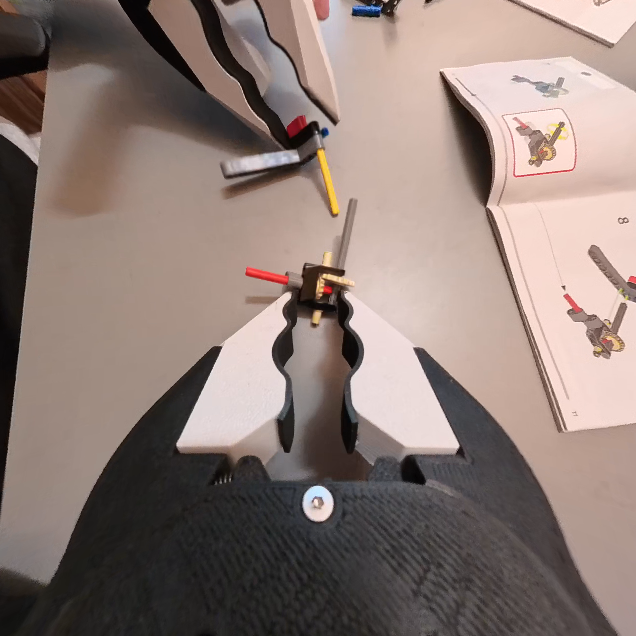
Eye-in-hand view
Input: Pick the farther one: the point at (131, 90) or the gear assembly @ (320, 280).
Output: The point at (131, 90).
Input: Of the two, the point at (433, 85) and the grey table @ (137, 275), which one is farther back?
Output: The point at (433, 85).
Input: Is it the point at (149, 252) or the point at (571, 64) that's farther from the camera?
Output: The point at (571, 64).
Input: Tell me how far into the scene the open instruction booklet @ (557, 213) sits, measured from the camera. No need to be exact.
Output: 168 millimetres.
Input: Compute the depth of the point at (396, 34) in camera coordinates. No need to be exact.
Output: 220 millimetres.
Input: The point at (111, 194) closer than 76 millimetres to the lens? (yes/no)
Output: No.
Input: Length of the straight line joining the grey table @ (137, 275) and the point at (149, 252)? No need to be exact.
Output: 16 millimetres.
